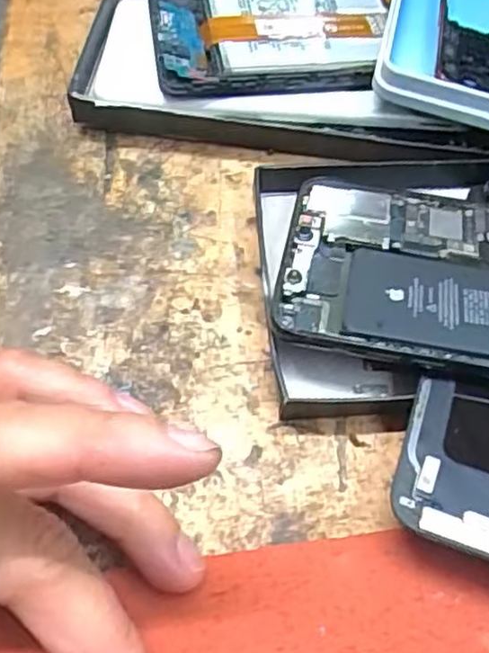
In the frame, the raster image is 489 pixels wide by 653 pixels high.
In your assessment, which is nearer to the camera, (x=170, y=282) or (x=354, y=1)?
(x=170, y=282)

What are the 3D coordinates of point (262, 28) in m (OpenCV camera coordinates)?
(0.008, -0.127, 0.289)

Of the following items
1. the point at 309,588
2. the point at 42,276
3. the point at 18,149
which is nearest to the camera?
the point at 309,588

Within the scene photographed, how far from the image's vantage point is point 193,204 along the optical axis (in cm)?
26.9

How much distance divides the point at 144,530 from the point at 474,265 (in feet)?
0.447

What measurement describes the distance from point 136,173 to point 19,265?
59mm

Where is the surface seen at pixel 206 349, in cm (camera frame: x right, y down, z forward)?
(-1.3, 0.7, 23.8)

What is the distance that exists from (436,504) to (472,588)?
0.028 metres

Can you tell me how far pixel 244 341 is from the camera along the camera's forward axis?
24.0 cm

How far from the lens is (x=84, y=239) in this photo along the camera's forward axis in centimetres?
25.8

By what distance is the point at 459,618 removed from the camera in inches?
7.64

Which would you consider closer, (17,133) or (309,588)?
(309,588)

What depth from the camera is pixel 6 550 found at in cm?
16.3

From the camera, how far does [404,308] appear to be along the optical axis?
0.731ft

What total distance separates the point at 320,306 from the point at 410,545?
0.252 ft

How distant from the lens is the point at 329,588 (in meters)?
0.196

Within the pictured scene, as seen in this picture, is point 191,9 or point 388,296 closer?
point 388,296

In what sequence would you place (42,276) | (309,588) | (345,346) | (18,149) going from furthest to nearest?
(18,149), (42,276), (345,346), (309,588)

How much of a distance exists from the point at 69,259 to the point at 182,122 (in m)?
0.071

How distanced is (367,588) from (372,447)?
1.68 inches

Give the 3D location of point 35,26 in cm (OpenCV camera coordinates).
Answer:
(-9.6, -13.7, 31.5)

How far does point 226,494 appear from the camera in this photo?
21.4 centimetres

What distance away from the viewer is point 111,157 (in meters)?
0.279
